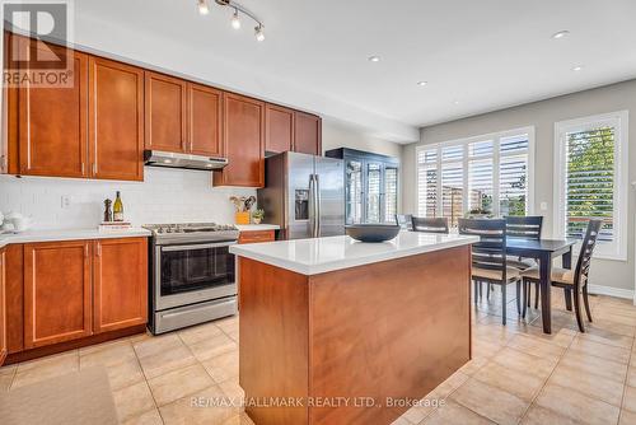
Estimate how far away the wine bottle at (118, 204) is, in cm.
294.7
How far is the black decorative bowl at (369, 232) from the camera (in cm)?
174.7
